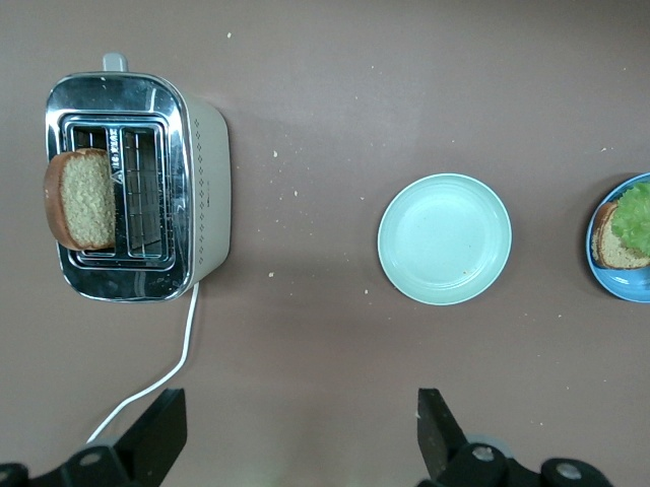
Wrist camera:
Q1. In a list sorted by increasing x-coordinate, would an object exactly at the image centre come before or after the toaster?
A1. after

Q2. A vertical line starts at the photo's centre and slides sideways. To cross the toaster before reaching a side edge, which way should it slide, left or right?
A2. left

